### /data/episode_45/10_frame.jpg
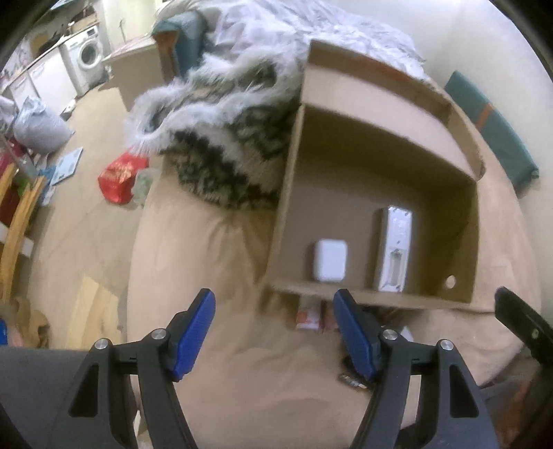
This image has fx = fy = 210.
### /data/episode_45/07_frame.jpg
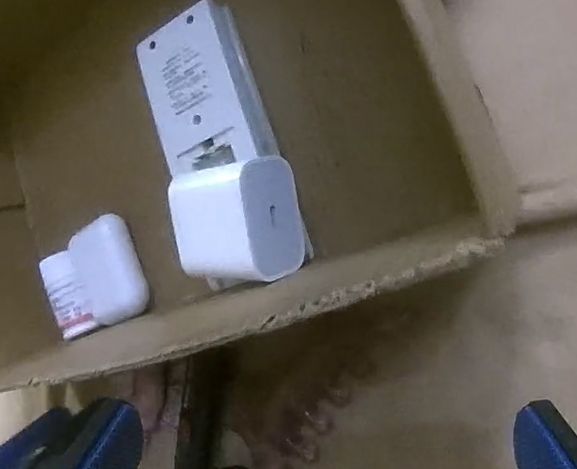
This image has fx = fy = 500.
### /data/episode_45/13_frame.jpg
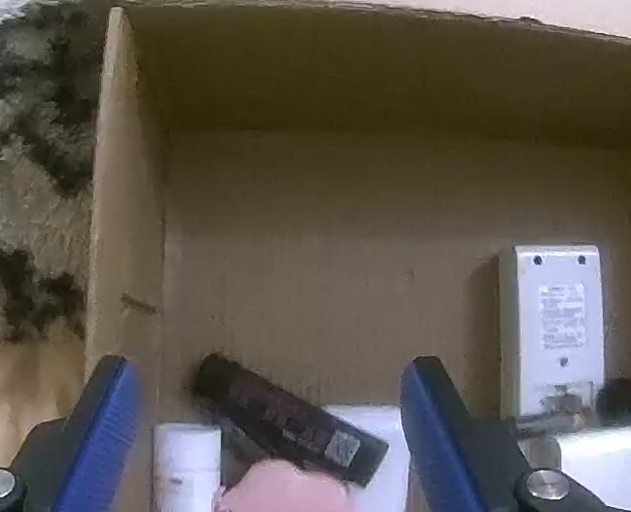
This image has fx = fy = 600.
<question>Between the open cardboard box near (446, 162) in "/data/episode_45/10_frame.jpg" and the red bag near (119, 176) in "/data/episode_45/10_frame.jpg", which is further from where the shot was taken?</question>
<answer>Probably the red bag.</answer>
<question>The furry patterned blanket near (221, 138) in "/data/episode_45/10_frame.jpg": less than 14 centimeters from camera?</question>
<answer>No.</answer>
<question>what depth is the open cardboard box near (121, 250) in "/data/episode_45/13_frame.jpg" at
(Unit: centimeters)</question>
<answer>It's roughly 16.7 centimeters from the lens.</answer>
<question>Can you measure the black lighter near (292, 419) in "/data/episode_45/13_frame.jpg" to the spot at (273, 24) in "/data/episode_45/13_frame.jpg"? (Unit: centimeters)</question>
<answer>Close to 14.0 centimeters.</answer>
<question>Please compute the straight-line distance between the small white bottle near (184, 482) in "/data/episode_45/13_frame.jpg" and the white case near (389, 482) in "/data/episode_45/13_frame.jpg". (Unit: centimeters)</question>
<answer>Estimated: 8.0 centimeters.</answer>
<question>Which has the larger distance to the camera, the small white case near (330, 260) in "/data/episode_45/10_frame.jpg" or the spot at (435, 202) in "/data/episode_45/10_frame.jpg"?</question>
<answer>The spot at (435, 202) in "/data/episode_45/10_frame.jpg" is further.</answer>
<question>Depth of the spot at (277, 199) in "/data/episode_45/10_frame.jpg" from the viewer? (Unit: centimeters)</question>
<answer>About 28.2 centimeters.</answer>
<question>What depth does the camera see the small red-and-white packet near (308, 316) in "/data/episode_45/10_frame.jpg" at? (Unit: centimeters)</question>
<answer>About 22.8 centimeters from the camera.</answer>
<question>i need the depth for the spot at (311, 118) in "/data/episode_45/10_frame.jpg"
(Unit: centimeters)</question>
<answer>I'd say 20.5 centimeters.</answer>
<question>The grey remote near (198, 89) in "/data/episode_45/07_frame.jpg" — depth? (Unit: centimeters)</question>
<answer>Depth: 20.3 centimeters.</answer>
